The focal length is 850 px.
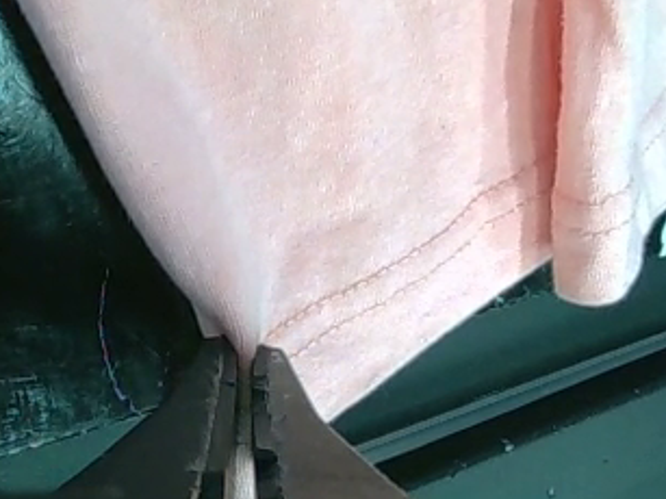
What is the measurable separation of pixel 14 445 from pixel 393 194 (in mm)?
84

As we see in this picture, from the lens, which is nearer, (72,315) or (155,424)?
(155,424)

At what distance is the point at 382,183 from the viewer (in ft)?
0.531

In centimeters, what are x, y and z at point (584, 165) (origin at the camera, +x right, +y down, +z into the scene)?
(4.8, -1.6, 16.7)

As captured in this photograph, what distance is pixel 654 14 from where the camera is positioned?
0.607ft

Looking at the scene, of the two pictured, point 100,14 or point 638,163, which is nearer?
point 100,14

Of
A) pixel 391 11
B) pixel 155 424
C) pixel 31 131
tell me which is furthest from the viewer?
pixel 391 11

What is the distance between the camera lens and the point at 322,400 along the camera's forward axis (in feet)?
0.552

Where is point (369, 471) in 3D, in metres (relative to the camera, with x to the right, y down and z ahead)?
(0.004, 0.024, 0.091)

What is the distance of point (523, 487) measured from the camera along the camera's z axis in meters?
0.235

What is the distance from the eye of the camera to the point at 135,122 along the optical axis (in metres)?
0.132

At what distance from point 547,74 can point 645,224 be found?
0.040m

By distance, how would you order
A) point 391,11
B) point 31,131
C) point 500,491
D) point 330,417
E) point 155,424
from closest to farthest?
point 155,424, point 31,131, point 391,11, point 330,417, point 500,491

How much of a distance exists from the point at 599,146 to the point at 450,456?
0.092 metres

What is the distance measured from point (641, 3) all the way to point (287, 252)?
7.7 cm

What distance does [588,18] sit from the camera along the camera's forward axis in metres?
0.156

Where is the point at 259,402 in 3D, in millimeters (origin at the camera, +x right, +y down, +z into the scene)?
(-10, 21, 116)

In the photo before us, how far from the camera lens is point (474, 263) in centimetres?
17.9

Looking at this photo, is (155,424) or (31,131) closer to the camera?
(155,424)

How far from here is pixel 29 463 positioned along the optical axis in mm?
148

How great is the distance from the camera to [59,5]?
0.119 m

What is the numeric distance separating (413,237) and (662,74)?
7.2 cm
